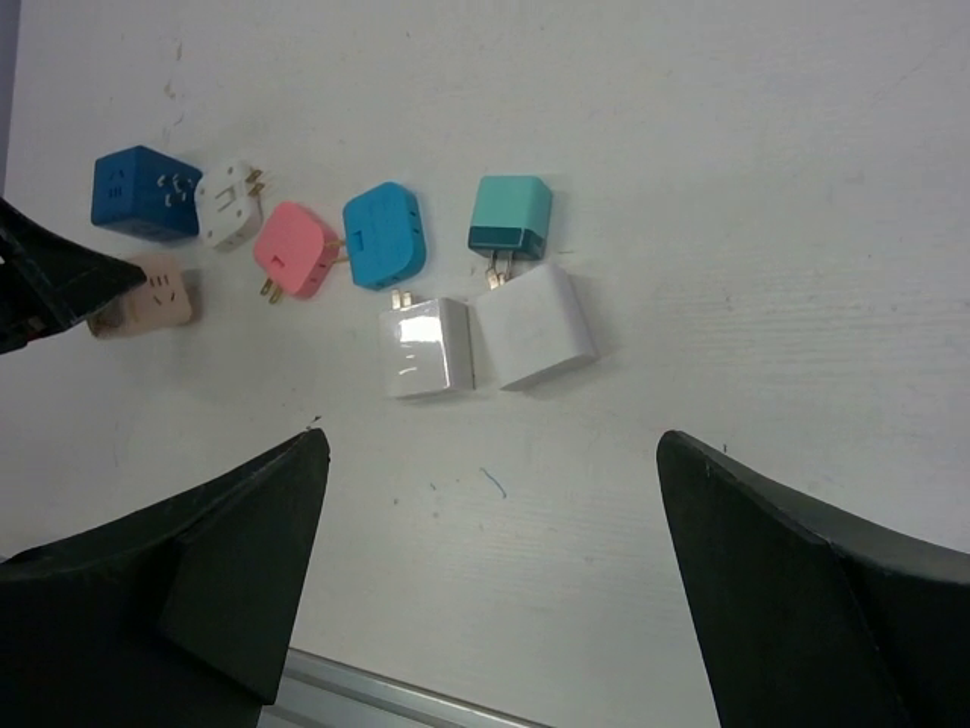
Would the hand remain short of the separate white plug at <537, 337> following a 60 millimetres forward move along its axis?

yes

Gripper pointing at the separate white plug at <537, 337> with under 50 millimetres of offset from its axis?

no

Give the lateral move that would center the gripper on the teal plug at <513, 205>. No need to be exact.

Around 10 millimetres right.

depth from camera for the teal plug at <513, 205>
No need to be exact.

Estimated at 339 millimetres.

